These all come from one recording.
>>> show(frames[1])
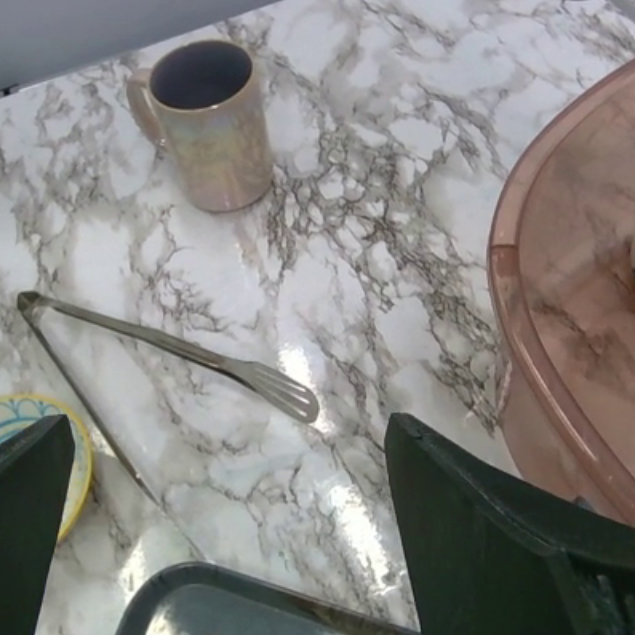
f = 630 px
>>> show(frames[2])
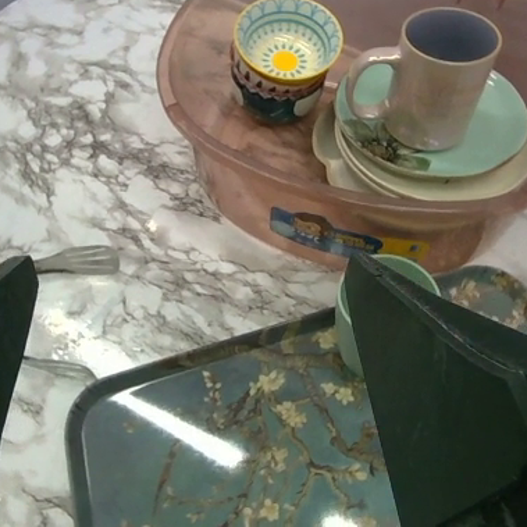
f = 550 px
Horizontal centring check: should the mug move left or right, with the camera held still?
Left
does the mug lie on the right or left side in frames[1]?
Left
